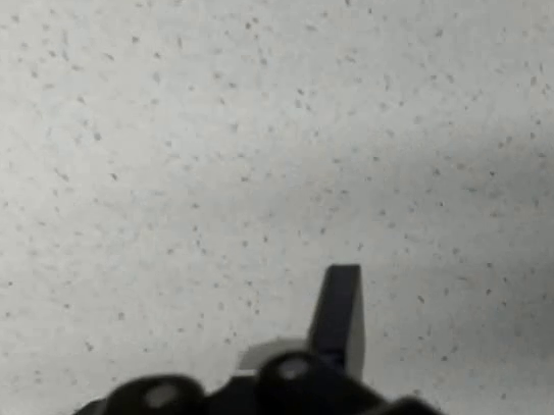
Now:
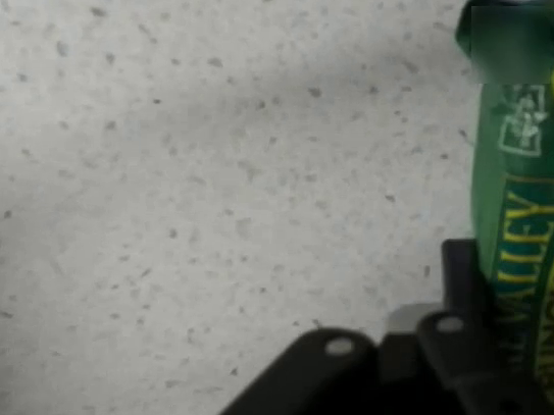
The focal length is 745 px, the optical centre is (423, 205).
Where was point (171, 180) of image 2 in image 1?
out of view
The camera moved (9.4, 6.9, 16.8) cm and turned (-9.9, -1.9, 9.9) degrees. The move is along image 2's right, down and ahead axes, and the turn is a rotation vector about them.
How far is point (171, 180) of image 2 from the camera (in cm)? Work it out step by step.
Same point in image 1: out of view, so can't triangulate
Estimated depth ≈ 19.4 cm
